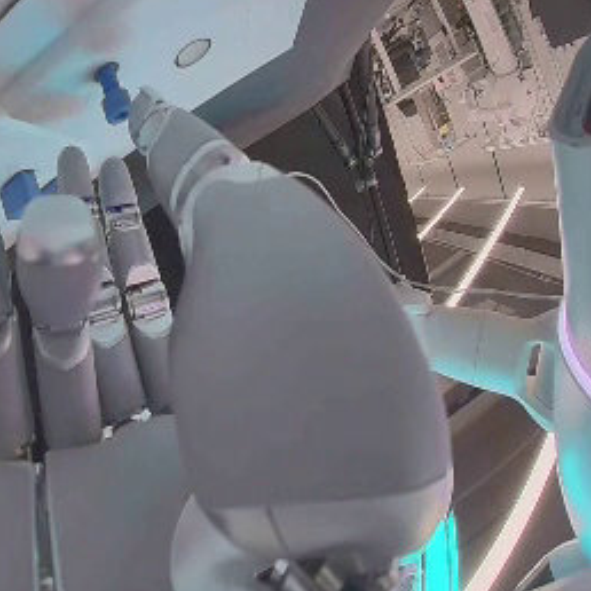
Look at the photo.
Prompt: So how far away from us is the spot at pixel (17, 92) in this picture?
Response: 7.1 cm

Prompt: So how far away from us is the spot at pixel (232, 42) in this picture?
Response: 15.8 cm

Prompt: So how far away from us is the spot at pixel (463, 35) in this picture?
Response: 253.7 cm

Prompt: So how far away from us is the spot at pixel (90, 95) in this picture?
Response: 10.7 cm

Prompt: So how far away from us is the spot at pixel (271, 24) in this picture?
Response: 16.7 cm

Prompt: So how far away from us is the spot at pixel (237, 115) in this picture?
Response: 32.8 cm

